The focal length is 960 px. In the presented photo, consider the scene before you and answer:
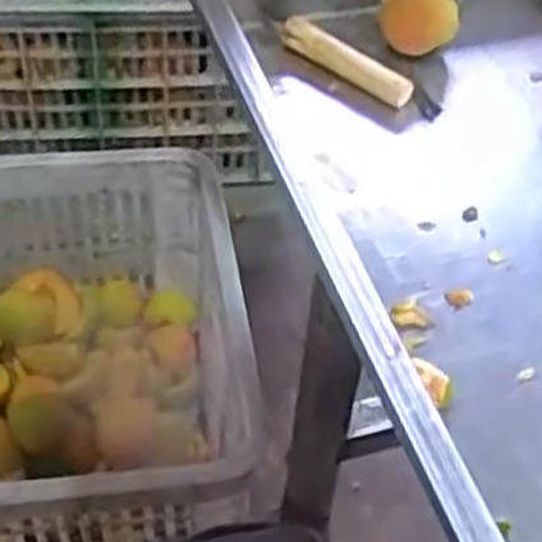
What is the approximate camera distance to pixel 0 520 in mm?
658

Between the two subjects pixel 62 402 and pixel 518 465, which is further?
pixel 62 402

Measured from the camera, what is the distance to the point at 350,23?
2.677 ft

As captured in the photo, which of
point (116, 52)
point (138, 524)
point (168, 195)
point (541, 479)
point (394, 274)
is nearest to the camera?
point (541, 479)

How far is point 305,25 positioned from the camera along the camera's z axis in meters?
0.775

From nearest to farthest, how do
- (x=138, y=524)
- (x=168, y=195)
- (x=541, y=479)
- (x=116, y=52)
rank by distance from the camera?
(x=541, y=479) → (x=138, y=524) → (x=168, y=195) → (x=116, y=52)

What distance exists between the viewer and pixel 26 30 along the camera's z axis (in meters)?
1.048

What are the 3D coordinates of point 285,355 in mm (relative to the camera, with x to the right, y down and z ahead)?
(16, 97, 1088)

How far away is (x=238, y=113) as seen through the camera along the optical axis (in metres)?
1.174

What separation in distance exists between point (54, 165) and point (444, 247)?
0.378 metres

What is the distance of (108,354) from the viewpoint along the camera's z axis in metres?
0.978

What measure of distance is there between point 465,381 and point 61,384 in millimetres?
490

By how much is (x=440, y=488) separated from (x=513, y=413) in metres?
0.113

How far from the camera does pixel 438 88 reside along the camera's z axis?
766 mm

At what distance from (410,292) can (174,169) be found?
320 mm

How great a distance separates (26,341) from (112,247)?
0.411 feet

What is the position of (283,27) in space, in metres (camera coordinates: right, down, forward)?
(0.010, -0.189, 0.774)

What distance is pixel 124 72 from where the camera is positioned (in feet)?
3.633

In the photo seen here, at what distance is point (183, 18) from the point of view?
107.1 cm

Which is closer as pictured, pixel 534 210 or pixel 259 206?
pixel 534 210

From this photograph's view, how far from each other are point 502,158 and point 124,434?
44.5 cm

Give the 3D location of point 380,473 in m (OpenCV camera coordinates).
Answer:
(0.108, 0.199, 0.931)
